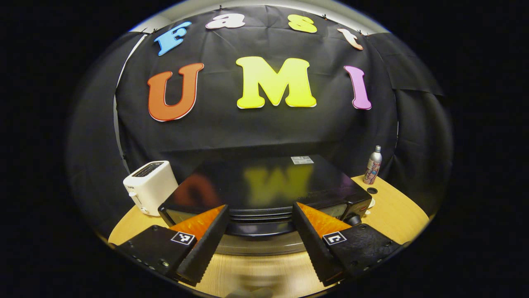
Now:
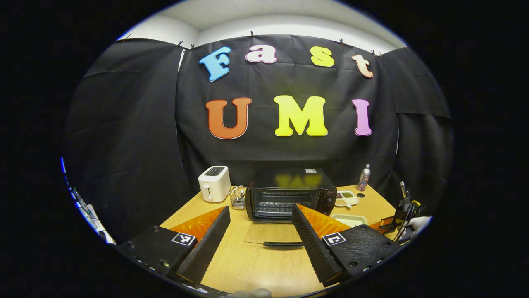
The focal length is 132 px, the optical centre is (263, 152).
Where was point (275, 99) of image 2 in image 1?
[238, 61]
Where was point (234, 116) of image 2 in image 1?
[179, 89]
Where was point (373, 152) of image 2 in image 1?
[373, 132]
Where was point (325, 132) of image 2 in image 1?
[312, 102]
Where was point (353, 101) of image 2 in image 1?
[345, 67]
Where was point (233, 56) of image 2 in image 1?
[193, 27]
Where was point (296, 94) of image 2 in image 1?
[269, 56]
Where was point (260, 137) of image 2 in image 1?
[216, 114]
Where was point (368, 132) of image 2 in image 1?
[368, 106]
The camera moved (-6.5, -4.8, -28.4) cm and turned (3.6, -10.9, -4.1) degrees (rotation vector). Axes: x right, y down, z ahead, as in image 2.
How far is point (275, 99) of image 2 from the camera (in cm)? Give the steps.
In image 1: (238, 61)
Lens distortion: too large to triangulate
Estimated depth ≈ 75.1 cm
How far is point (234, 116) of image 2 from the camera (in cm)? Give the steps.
In image 1: (179, 89)
Lens distortion: too large to triangulate
Estimated depth ≈ 78.6 cm
